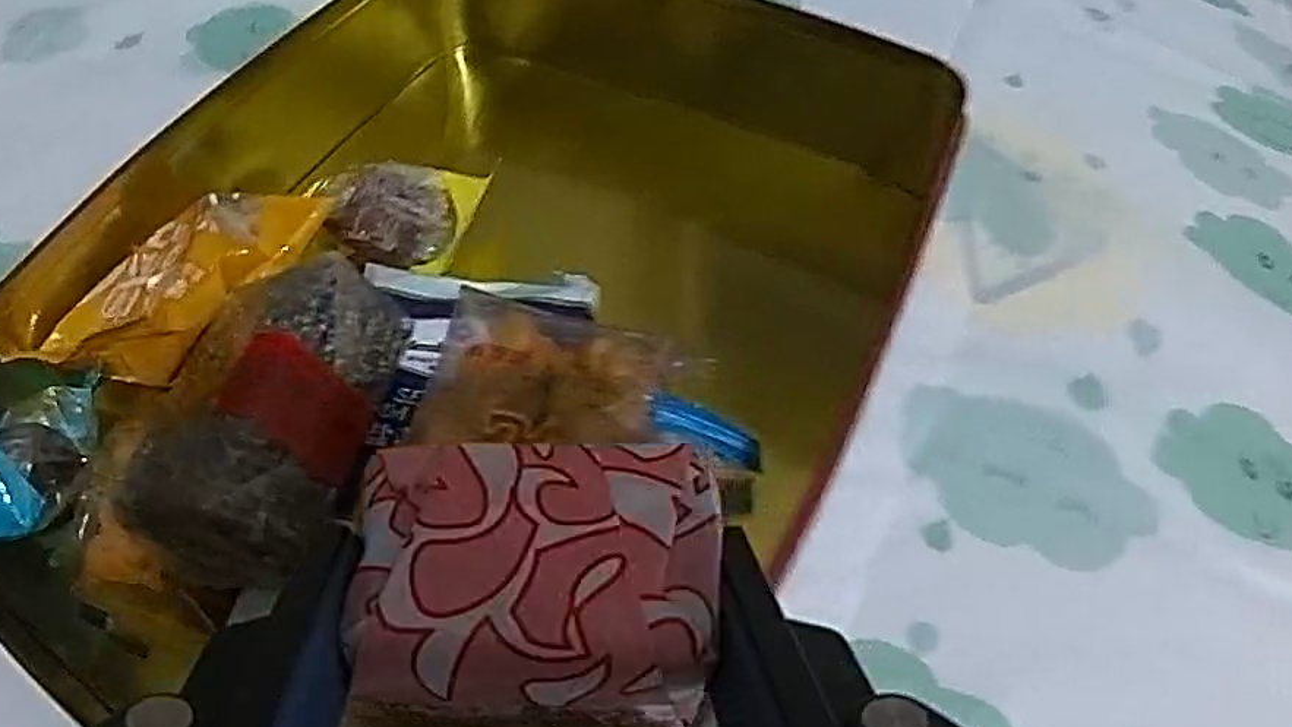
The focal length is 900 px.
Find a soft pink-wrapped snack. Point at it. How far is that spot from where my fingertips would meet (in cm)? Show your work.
Where the fingertips would meet: pixel (530, 555), depth ≈ 12.9 cm
Soft pink-wrapped snack: pixel (527, 579), depth ≈ 9.9 cm
Ahead = object depth - fingertip depth = 9.9 - 12.9 = -3.0 cm
Right of the fingertips ≈ -0.1 cm
Down from the fingertips ≈ -0.5 cm
Total distance = √(ahead² + right² + down²) = √((-3.0)² + (-0.1)² + (-0.5)²) = 3.0 cm
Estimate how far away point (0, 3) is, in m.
0.395
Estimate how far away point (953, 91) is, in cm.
20.7
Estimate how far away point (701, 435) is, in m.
0.178
